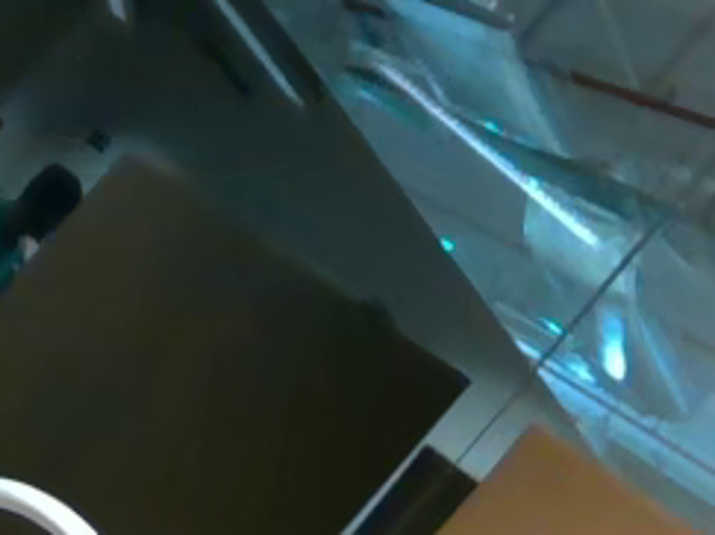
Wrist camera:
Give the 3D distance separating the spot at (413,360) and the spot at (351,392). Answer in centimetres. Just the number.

8.3

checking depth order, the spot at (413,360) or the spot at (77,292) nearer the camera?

spot at (77,292)

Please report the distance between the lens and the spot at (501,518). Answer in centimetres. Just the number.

103.2

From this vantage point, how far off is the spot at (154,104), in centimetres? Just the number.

65.0

